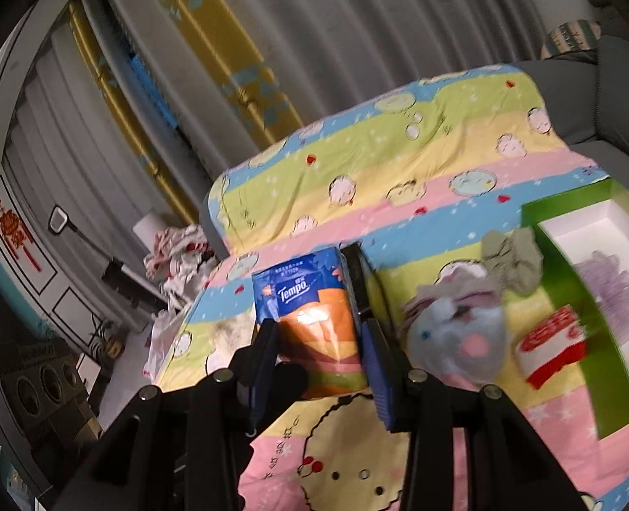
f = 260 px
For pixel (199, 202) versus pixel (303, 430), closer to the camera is pixel (303, 430).
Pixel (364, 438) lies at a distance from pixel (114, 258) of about 145.6 centimetres.
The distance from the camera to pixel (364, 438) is 20.7 centimetres.
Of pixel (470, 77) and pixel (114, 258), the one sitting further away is pixel (114, 258).
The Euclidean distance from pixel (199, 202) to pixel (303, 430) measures 109.2 centimetres.
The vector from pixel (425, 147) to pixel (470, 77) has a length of 24.4 centimetres.
